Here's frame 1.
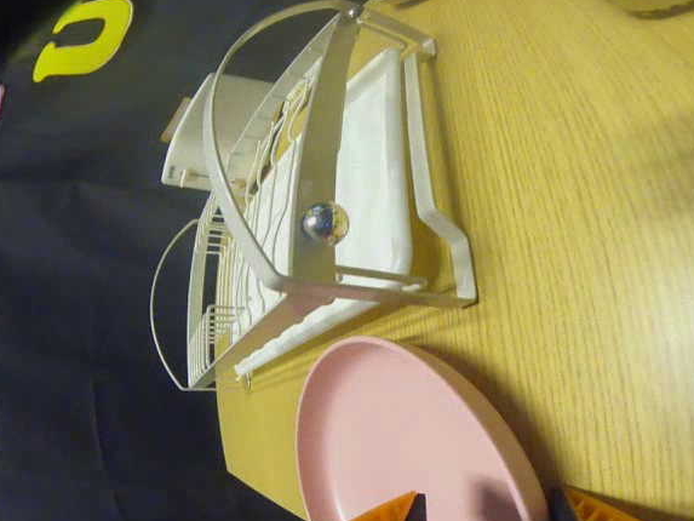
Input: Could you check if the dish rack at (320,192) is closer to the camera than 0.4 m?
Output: Yes.
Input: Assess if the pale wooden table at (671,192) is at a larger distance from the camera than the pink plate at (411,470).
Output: No.
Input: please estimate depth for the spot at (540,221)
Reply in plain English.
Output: 0.147 m.
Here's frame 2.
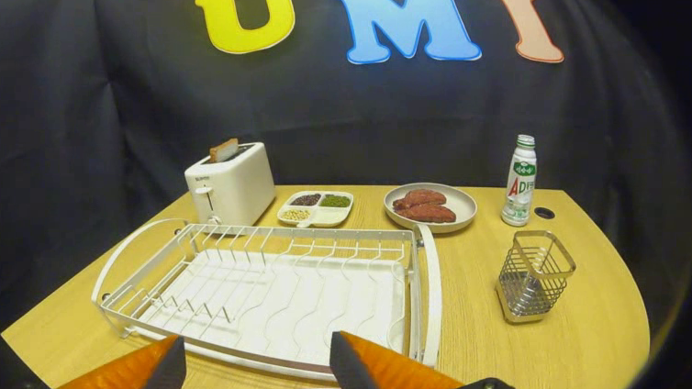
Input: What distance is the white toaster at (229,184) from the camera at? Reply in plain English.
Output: Estimated at 0.541 m.
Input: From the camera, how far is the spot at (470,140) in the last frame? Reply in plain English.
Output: Approximately 0.758 m.
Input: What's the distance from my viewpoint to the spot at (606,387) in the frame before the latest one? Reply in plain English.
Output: Its depth is about 0.104 m.
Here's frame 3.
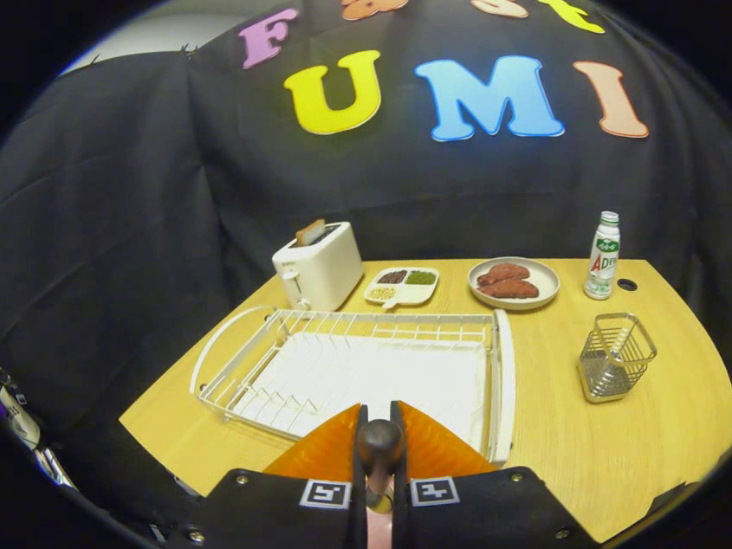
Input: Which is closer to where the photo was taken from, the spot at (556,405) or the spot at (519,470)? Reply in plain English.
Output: The spot at (519,470) is in front.
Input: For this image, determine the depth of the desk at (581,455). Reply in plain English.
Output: Approximately 0.174 m.
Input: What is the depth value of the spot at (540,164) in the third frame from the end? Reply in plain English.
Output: Its depth is about 0.155 m.
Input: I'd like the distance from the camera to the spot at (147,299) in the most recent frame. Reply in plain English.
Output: About 0.752 m from the camera.
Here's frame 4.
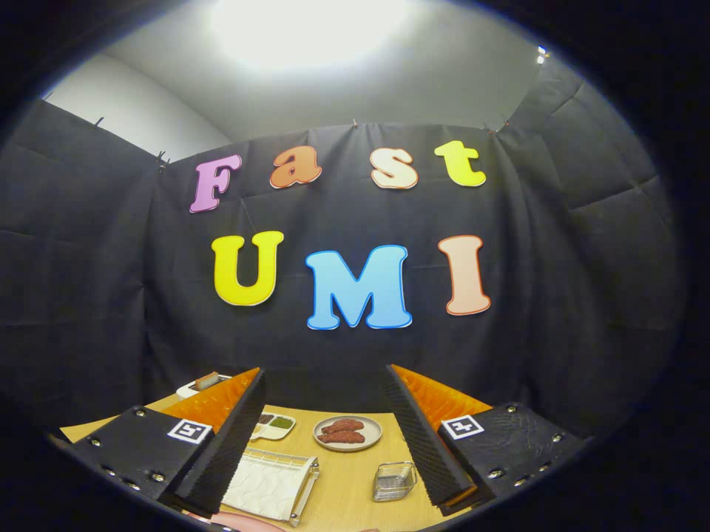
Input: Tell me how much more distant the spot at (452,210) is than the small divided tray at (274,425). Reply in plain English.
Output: Close to 0.276 m.
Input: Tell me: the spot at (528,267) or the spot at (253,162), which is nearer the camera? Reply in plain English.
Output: The spot at (528,267) sits closer.
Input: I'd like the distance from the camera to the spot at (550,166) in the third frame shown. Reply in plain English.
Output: That's 0.568 m.
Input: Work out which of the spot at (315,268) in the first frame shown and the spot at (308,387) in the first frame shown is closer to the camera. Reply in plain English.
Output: The spot at (315,268) in the first frame shown, I think.
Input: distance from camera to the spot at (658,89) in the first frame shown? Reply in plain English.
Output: About 0.109 m from the camera.
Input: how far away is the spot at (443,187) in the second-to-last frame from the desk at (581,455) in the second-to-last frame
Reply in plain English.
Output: They're about 0.717 m apart.
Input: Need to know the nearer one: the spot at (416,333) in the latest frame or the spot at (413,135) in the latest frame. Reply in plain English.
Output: That would be the spot at (416,333) in the latest frame.
